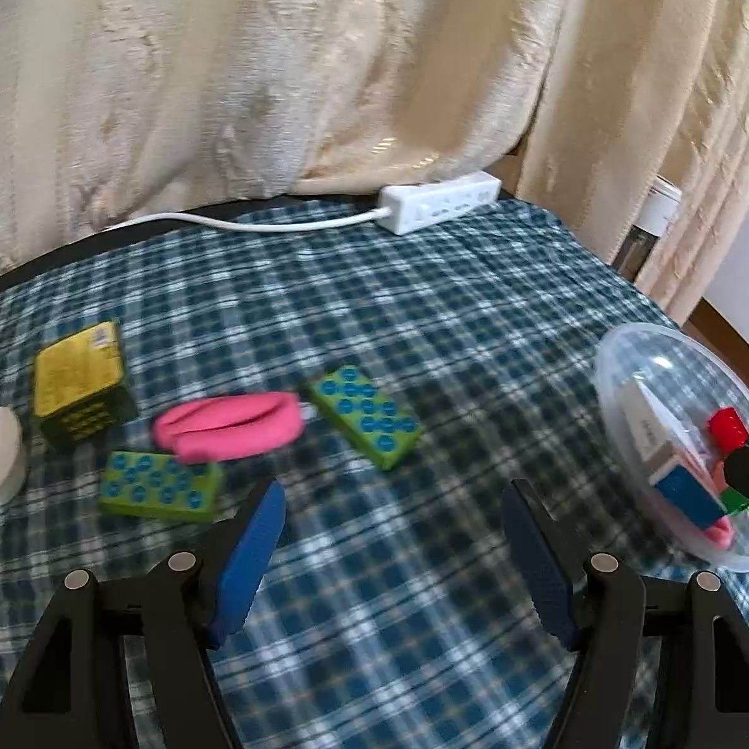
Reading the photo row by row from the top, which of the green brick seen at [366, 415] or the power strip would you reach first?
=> The power strip
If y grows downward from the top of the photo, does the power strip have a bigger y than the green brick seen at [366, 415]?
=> No
